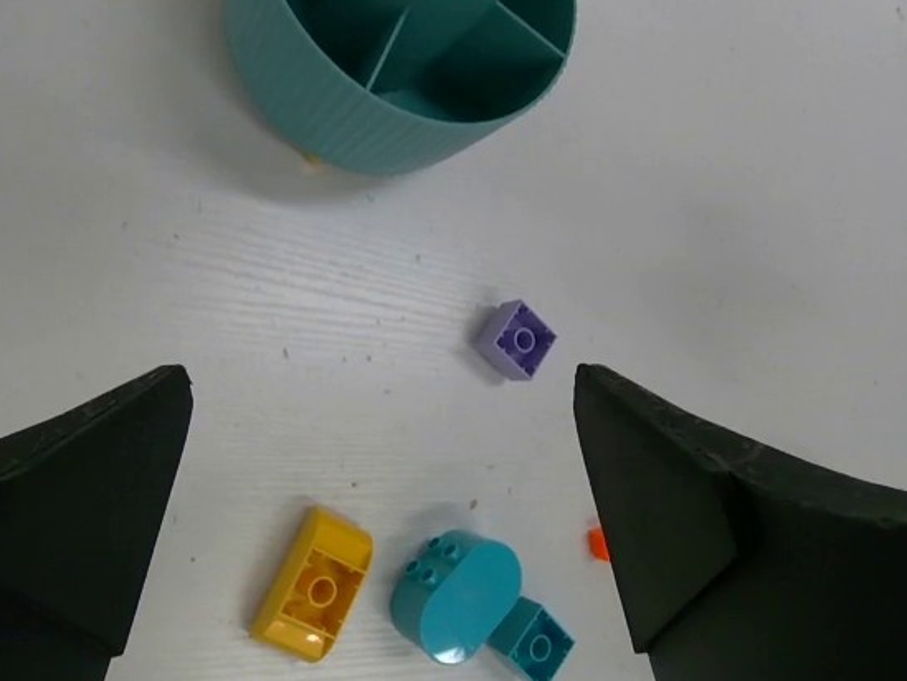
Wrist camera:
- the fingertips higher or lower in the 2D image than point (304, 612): higher
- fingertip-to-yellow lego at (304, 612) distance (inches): 7.3
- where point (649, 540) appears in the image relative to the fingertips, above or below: below
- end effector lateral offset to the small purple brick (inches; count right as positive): 2.8
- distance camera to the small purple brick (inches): 14.3
